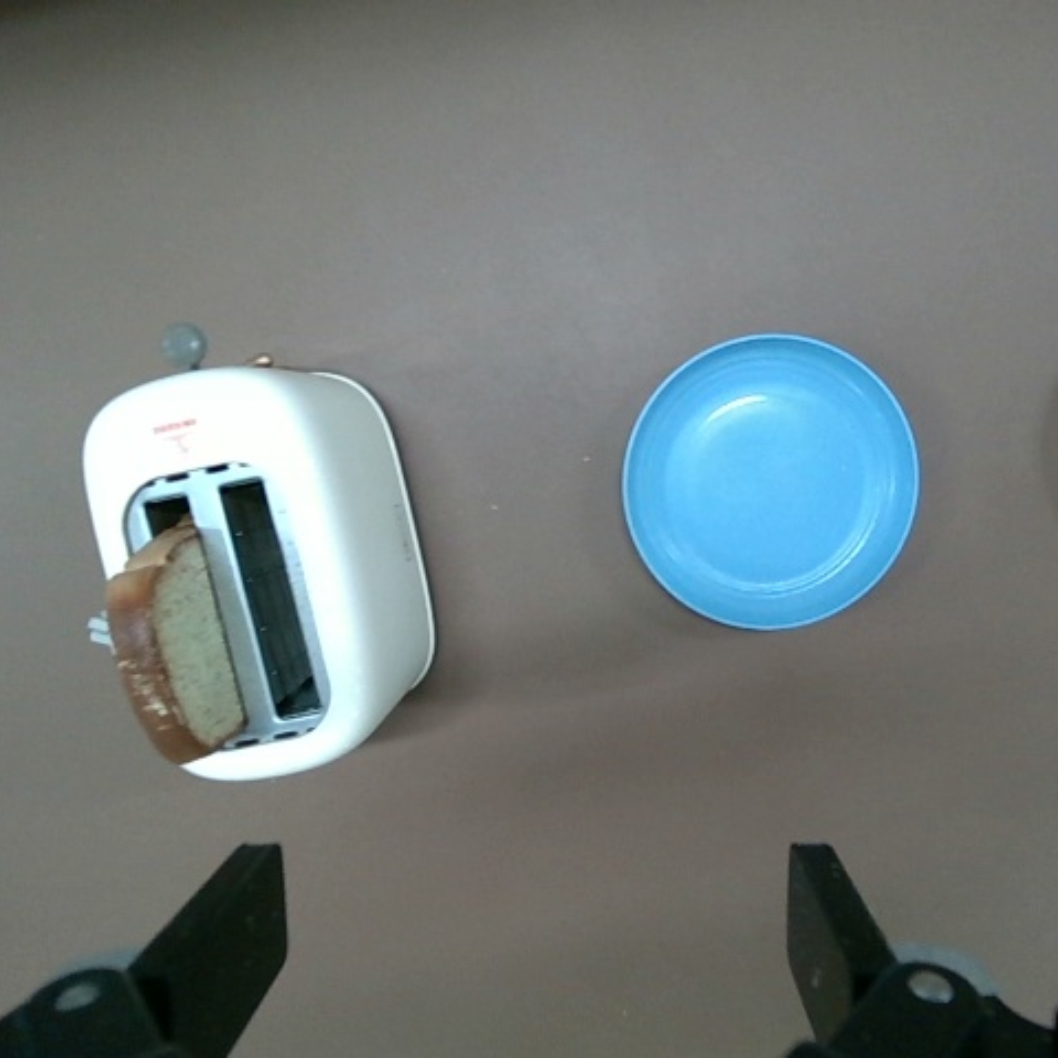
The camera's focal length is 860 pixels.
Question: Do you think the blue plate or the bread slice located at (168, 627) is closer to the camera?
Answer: The bread slice is closer.

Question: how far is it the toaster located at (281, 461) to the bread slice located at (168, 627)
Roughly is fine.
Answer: Around 10cm, point to point.

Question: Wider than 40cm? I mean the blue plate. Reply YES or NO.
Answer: NO

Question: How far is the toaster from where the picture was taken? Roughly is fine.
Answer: Estimated at 44cm.

